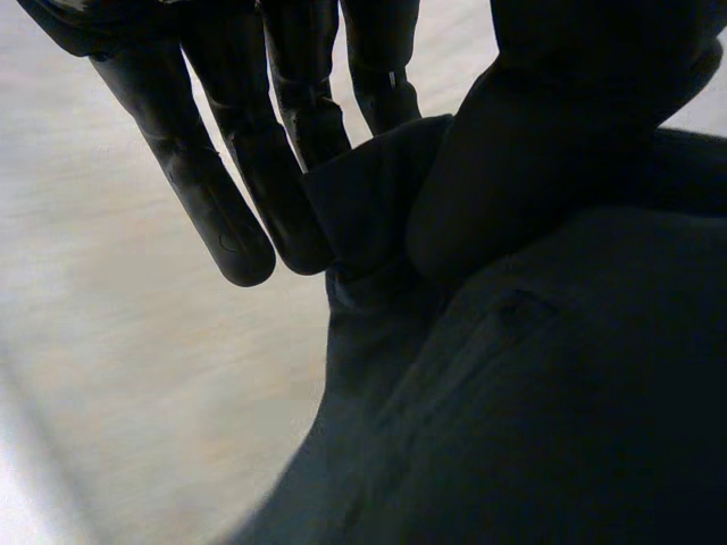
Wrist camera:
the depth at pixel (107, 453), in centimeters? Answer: 54.4cm from the camera.
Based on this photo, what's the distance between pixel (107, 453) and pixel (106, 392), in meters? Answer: Around 0.075m.
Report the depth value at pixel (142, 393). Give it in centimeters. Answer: Its depth is about 56.3cm.
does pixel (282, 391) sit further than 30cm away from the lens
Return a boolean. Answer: true
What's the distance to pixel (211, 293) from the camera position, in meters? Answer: I'd say 0.595m.
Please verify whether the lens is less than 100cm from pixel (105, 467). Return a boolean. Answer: true
